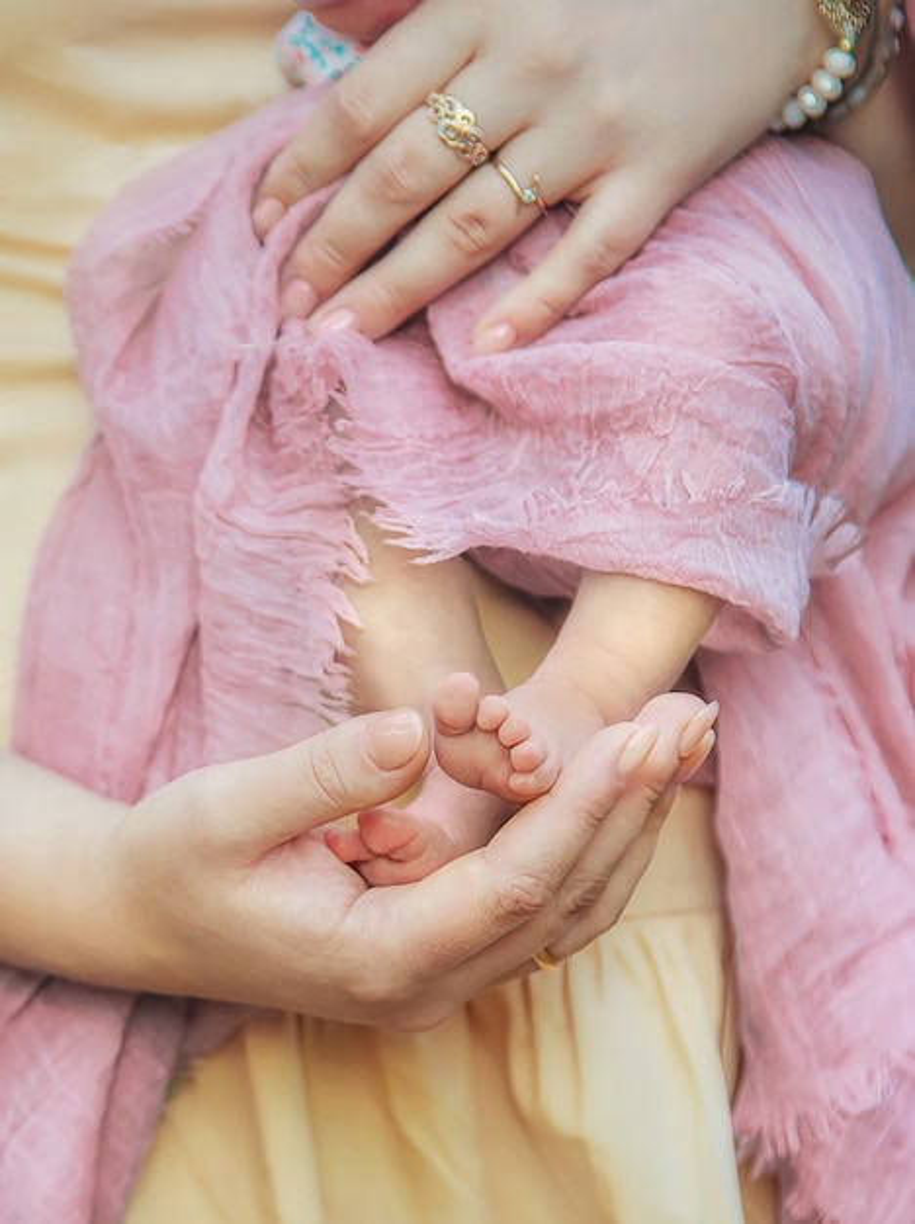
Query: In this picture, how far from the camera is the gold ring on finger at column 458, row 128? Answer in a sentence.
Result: The gold ring on finger at column 458, row 128 lies at roughly 570 millimeters from the camera.
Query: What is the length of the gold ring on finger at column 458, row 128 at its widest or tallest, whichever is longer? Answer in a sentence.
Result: Measured end to end, the gold ring on finger at column 458, row 128 is approximately 21 millimeters.
